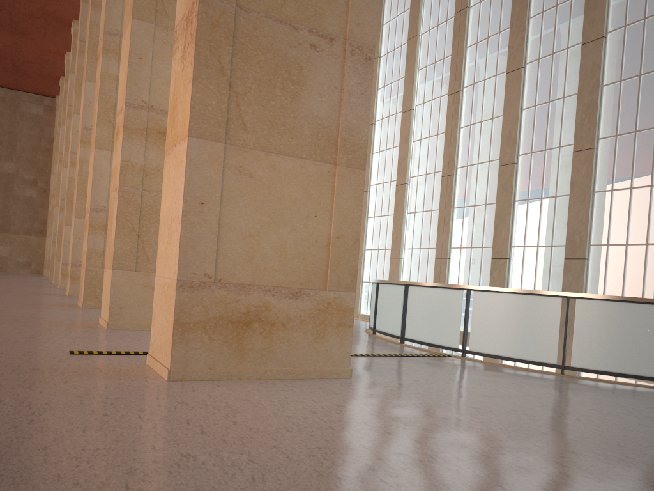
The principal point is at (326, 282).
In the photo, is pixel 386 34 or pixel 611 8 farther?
pixel 386 34

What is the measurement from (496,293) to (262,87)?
7.37 m

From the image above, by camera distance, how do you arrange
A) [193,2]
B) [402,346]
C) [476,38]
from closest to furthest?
1. [193,2]
2. [402,346]
3. [476,38]

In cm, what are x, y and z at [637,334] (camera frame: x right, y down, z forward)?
(627, 104, 1140)

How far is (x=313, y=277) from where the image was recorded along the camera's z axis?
9192mm

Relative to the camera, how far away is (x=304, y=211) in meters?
9.07

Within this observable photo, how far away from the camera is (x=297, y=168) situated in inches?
354

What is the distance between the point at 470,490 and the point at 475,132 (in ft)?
66.9

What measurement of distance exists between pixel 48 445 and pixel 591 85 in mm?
18695

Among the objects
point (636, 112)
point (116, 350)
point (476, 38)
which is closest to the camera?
point (116, 350)

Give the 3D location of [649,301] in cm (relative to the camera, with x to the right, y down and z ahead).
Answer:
(644, 38, 1128)

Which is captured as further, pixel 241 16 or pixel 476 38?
pixel 476 38

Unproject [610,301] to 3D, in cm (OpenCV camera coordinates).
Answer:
(583, 39, 1161)

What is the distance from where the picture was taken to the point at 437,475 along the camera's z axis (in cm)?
492

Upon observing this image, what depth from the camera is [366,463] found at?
5.08 m

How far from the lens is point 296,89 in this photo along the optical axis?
8.91m

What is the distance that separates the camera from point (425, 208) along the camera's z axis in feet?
83.2

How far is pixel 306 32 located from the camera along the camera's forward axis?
8.96 metres

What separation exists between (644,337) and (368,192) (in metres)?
19.5

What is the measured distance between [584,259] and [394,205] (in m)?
11.2

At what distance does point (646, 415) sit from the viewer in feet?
27.5

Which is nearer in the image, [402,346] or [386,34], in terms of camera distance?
[402,346]

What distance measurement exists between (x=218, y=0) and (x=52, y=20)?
118ft
